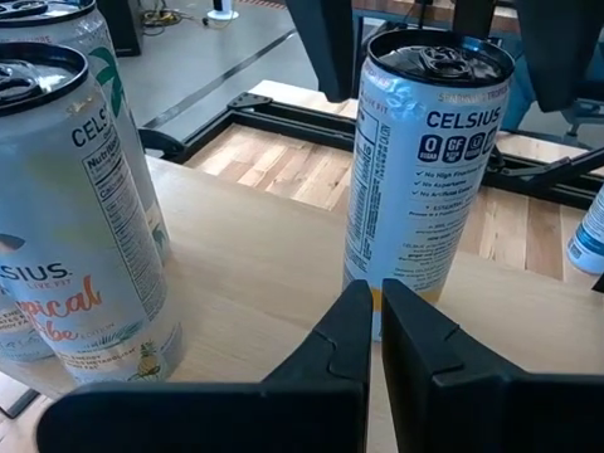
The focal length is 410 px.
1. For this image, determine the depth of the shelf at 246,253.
Maybe 288 millimeters.
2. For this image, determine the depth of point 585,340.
Maybe 231 millimeters.
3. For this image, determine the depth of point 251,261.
Maybe 283 millimeters.
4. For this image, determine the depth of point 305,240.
Maybe 298 millimeters.
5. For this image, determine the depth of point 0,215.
Maybe 128 millimeters.
